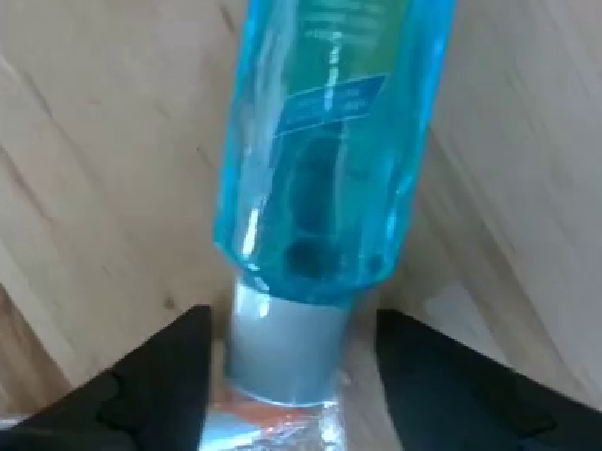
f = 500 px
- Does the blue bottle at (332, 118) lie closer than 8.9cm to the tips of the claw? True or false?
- True.
